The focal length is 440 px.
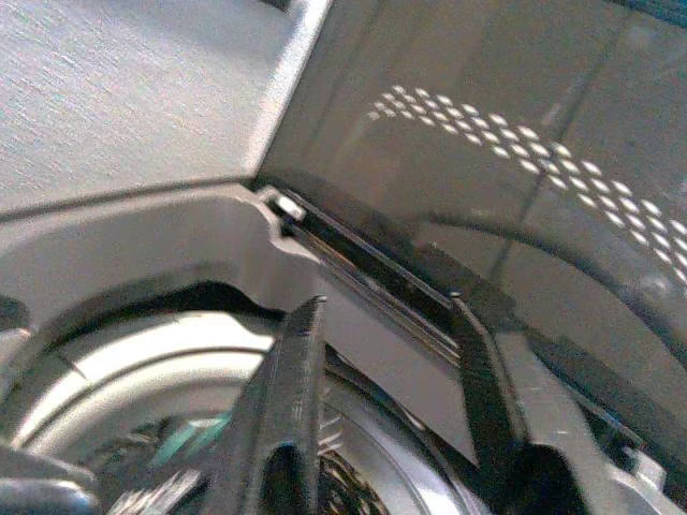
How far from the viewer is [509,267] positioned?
32.1 cm

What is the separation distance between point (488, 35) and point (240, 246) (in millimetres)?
251

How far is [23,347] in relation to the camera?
0.265 m

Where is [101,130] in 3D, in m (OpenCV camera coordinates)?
(-0.217, -0.109, 0.389)

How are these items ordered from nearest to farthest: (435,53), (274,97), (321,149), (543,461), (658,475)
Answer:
(543,461) < (658,475) < (435,53) < (321,149) < (274,97)

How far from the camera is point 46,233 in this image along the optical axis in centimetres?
24.3

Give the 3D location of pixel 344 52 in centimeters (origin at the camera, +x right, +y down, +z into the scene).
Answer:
(0.1, -17.0, 36.7)

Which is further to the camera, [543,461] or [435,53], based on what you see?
[435,53]

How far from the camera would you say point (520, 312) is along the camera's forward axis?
1.053 ft

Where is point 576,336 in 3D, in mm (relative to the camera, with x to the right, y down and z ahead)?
(162, 58, 300)

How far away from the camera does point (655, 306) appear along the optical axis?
27.3 cm

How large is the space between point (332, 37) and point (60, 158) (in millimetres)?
257

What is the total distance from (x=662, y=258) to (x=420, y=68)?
8.41 inches

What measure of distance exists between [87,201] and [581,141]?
31.7 cm

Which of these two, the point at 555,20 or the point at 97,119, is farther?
the point at 97,119

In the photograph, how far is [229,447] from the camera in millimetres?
68

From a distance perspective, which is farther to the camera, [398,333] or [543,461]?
[398,333]

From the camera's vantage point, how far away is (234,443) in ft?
0.226

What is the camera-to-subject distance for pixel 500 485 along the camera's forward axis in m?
0.072

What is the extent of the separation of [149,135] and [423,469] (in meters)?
0.419

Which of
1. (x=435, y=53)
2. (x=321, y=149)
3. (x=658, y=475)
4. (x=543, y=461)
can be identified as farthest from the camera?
(x=321, y=149)

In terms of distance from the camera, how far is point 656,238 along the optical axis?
0.881 ft

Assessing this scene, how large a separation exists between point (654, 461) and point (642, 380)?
0.048 metres
